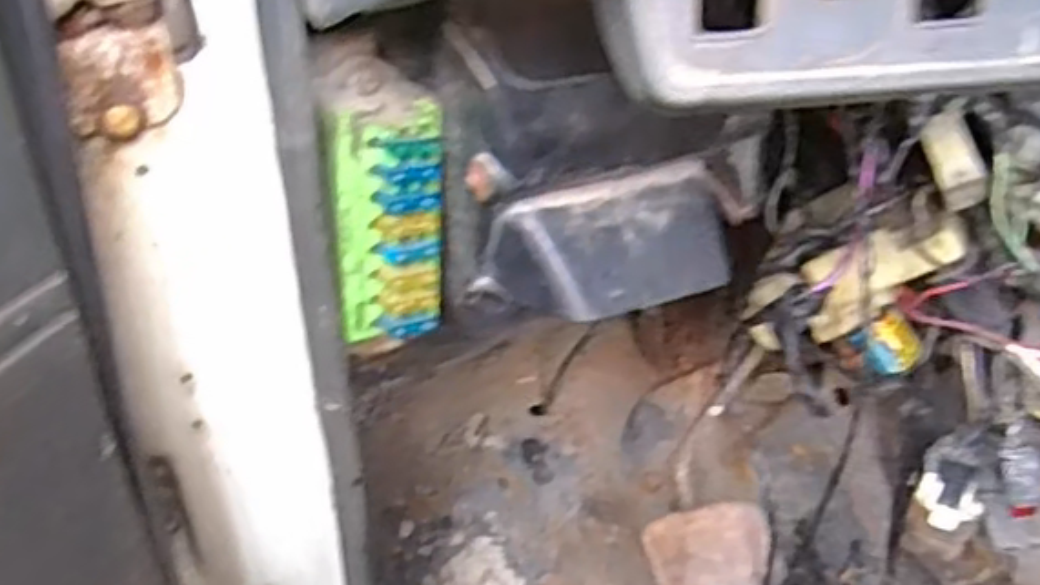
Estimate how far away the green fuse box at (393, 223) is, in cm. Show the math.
Opposite edges: (383, 108), (397, 346)
Real size ≈ 8.5 cm
Size in the image = sqrt((397 - 383)^2 + (346 - 108)^2) = 238 px
Focal length ≈ 1020 px
Distance from the camera = focal length * real size / size in the image = 1020 * 8.5 / 238 = 36.4 cm
